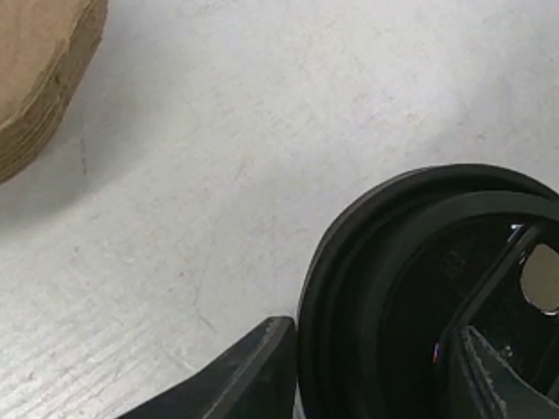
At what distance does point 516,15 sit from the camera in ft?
0.982

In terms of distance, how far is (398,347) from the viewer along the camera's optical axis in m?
0.141

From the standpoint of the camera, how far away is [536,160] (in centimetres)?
28.0

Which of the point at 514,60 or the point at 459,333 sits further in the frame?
the point at 514,60

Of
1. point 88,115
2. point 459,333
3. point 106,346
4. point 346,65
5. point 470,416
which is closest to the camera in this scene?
point 470,416

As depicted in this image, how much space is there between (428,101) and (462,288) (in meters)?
0.147

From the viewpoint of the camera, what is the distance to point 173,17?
0.890ft

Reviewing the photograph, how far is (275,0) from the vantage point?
28.1cm

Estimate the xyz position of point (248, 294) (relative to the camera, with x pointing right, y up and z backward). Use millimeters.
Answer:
(-10, -29, -246)

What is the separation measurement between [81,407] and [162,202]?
71 millimetres

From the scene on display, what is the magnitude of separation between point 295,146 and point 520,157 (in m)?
0.093

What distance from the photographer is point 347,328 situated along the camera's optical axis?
0.463 ft

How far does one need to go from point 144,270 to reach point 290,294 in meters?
0.049

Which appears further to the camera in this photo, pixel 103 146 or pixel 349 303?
pixel 103 146

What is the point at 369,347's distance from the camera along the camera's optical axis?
0.136m

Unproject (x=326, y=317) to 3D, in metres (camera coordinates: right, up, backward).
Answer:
(0.010, -0.022, -0.147)

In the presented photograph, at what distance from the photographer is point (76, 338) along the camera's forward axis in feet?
0.764

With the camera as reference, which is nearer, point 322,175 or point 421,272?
point 421,272

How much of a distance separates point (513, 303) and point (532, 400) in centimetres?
5.7

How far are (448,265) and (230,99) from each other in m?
0.140

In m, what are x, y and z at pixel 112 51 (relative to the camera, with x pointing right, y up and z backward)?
(-0.057, 0.055, -0.263)

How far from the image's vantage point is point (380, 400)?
13.4 cm

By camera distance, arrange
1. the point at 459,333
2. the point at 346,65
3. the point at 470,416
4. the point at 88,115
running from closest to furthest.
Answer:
1. the point at 470,416
2. the point at 459,333
3. the point at 88,115
4. the point at 346,65
